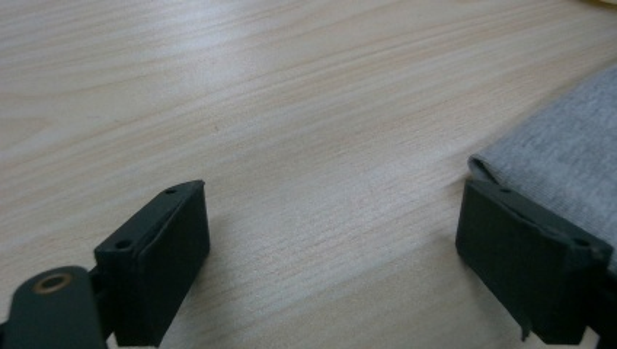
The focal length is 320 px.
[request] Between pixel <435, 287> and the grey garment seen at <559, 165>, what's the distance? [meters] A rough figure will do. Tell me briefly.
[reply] Roughly 0.06 metres in a straight line.
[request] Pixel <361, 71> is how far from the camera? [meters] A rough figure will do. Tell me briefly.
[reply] 0.14 metres.
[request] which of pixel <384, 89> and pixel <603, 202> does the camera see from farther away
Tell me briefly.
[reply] It would be pixel <384, 89>.
